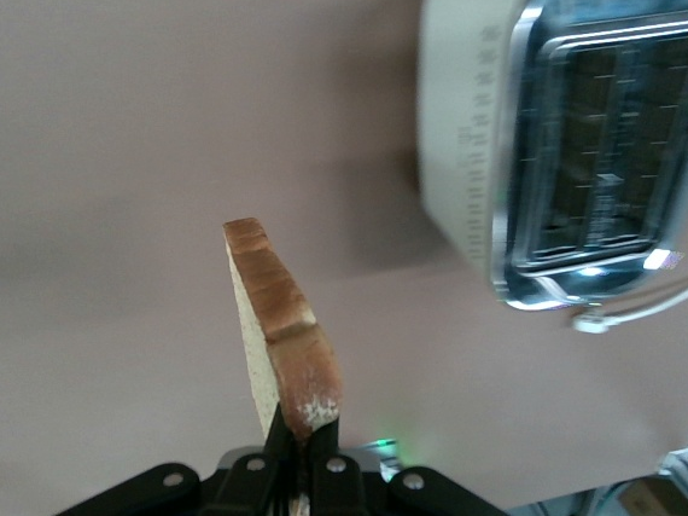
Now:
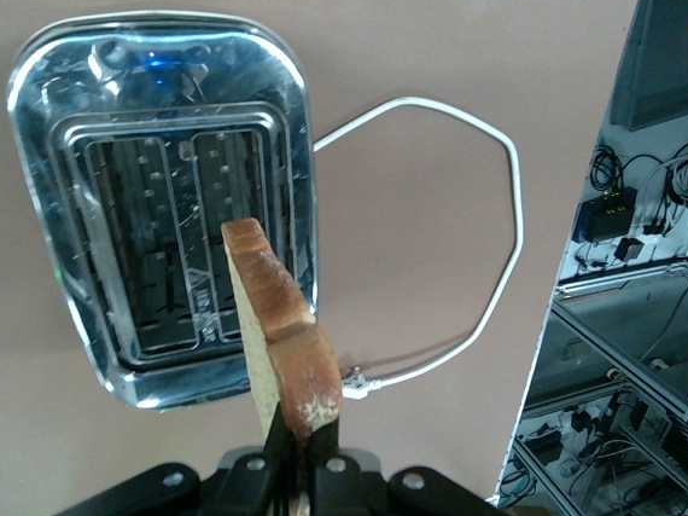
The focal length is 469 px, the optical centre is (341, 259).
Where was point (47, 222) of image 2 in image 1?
[516, 128]
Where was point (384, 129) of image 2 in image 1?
hidden
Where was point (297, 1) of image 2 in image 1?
out of view
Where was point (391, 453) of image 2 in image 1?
[603, 396]
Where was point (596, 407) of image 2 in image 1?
out of view
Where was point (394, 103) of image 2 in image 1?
out of view
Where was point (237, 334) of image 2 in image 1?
[609, 240]
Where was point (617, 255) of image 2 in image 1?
out of view
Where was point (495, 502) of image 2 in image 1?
out of view
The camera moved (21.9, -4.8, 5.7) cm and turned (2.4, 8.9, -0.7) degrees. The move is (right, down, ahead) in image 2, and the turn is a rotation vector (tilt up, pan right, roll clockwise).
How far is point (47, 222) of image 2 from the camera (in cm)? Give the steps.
Same point in image 1: (516, 128)
Lens distortion: small
Without the rotation = (516, 128) rotated by (-2.4, -8.9, 0.7) degrees = (437, 156)
Parallax in x = 437 - 47 = 390 px
Pixels from centre = 437 - 341 = 96 px
Depth = (focal length * move right - pixels from centre * move ahead) / parallax = (469 * 21.9 - 96 * 5.7) / 390 = (10271.1 - 547.2) / 390 = 9723.9 / 390 = 24.9 cm
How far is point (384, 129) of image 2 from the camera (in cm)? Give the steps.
Same point in image 1: hidden, so can't triangulate
Estimated depth: about 47.7 cm
